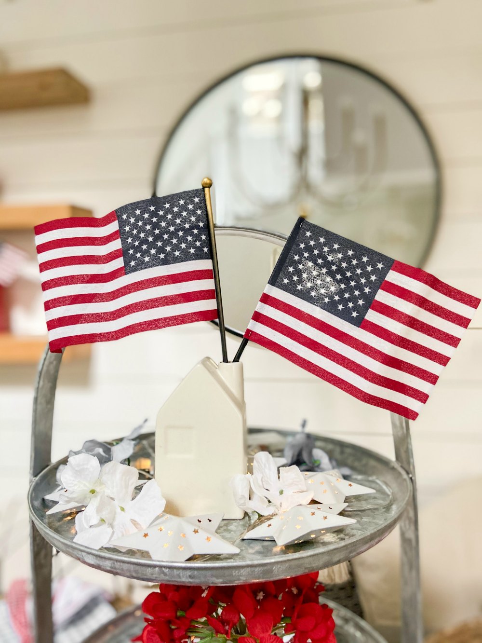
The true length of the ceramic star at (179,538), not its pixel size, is 88 millimetres.
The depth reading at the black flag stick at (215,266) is 594 millimetres.
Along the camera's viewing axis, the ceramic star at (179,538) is 504 millimetres out.
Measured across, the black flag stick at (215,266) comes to 4 millimetres.
